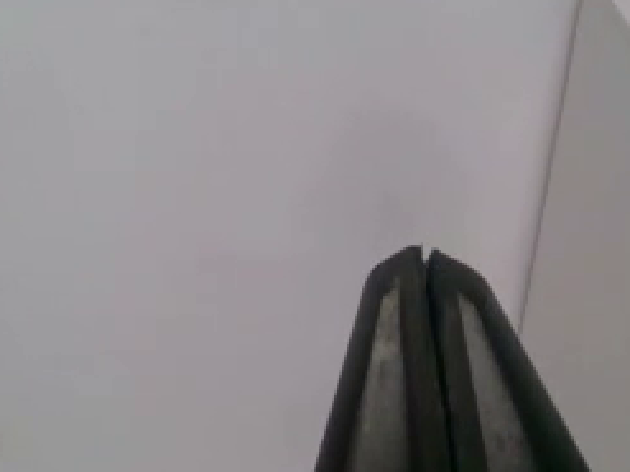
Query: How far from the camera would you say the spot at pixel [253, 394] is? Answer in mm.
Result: 735 mm
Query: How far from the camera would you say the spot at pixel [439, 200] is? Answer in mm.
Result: 624 mm
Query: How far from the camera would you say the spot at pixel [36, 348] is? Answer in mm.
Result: 700 mm
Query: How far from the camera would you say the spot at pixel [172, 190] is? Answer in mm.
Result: 616 mm
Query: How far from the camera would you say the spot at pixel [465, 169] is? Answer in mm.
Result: 609 mm
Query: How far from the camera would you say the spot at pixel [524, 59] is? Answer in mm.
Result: 564 mm
